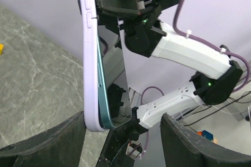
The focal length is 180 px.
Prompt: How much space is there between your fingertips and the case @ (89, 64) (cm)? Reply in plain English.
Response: Around 4.9 cm to the case @ (89, 64).

